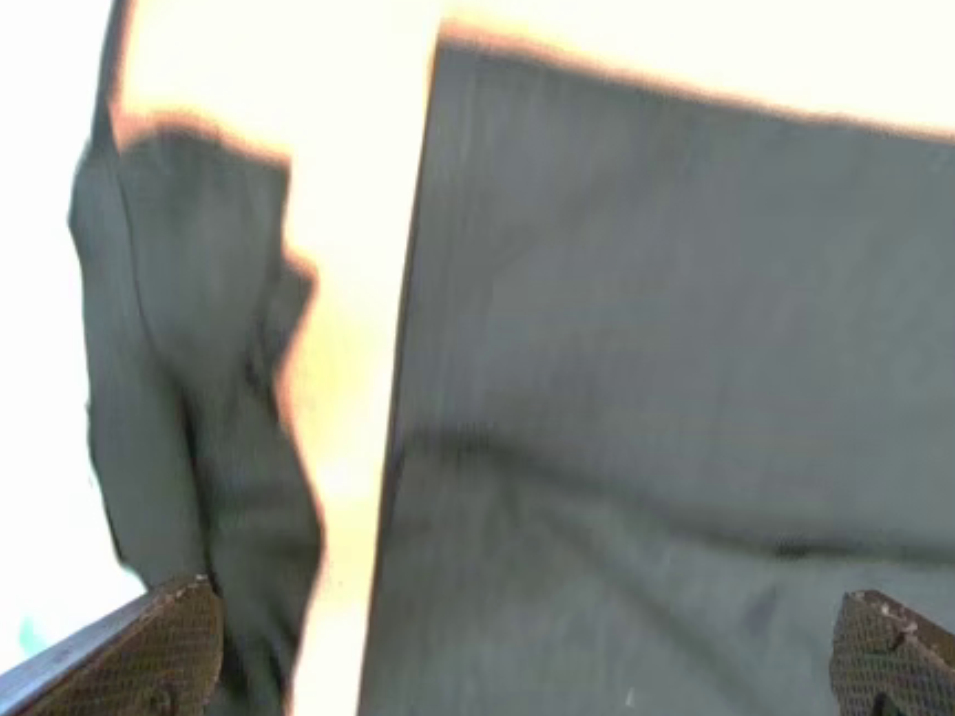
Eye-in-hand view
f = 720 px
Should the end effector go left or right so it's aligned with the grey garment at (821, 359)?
Relative to my fingers, the grey garment at (821, 359) is on my right.
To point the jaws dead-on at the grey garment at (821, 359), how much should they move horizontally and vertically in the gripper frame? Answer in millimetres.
The sideways and vertical offset from the gripper's axis to the grey garment at (821, 359) is 119 mm to the right and 57 mm down.
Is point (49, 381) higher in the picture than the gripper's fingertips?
Yes.
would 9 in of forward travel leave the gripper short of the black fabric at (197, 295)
no
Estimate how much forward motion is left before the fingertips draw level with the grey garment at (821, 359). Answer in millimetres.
Along the gripper's pointing direction, the grey garment at (821, 359) lies ahead of the fingertips by 195 mm.
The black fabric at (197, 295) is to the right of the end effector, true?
no
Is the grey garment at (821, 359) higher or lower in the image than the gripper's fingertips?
The grey garment at (821, 359) is higher in the image.
